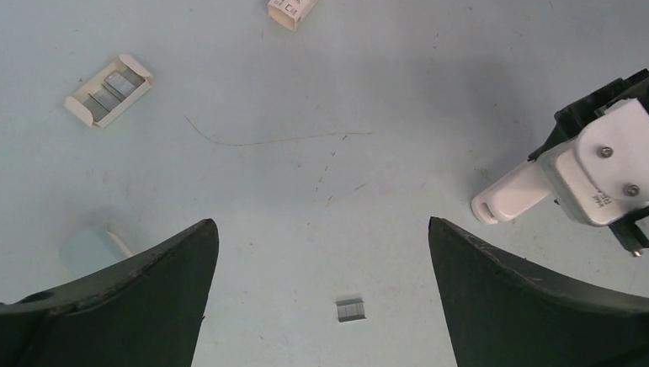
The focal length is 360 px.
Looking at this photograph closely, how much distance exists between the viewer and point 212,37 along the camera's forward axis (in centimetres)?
33.4

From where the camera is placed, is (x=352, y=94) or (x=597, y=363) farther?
(x=352, y=94)

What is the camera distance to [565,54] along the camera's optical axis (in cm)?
39.6

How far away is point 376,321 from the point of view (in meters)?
0.292

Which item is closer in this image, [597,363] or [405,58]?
[597,363]

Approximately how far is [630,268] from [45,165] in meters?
0.525

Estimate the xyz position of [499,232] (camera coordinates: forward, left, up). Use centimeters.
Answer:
(32.9, -16.0, -4.5)

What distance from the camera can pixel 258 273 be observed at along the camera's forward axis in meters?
0.287

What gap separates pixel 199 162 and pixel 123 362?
23.7 centimetres

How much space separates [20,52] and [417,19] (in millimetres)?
366

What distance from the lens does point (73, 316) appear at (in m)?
0.065

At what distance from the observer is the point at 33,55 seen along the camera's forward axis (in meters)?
0.304

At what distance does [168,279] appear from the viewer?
10.2 cm

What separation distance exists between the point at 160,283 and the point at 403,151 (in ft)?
0.888

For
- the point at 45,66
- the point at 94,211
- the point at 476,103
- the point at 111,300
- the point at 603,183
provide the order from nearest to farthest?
1. the point at 111,300
2. the point at 603,183
3. the point at 94,211
4. the point at 45,66
5. the point at 476,103

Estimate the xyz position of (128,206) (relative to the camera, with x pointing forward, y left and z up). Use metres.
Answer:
(0.285, 0.155, -0.018)

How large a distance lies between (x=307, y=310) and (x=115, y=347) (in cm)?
22.1

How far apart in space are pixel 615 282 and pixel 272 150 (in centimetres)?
34.2

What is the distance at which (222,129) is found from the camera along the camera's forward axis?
31.3 centimetres

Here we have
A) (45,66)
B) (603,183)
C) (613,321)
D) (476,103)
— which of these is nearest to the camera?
(613,321)

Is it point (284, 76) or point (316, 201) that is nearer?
point (316, 201)

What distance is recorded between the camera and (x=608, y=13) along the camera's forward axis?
0.422 m

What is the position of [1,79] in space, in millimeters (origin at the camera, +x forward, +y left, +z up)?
(295, 265, 85)
